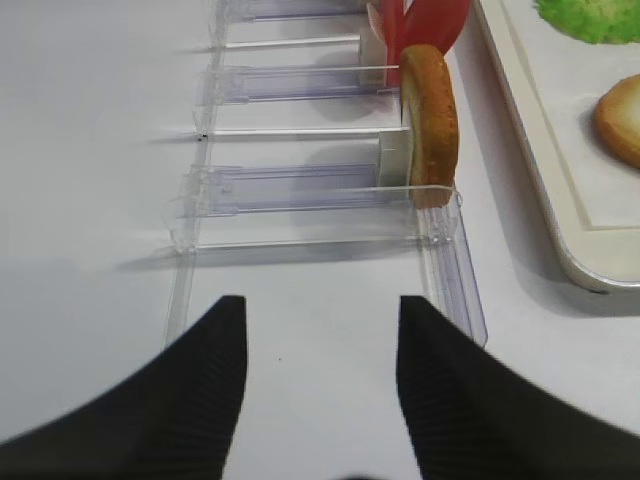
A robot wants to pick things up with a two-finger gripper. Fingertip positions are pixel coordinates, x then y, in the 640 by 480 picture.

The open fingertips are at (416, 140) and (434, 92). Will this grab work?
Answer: No

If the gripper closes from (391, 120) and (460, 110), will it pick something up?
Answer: Yes

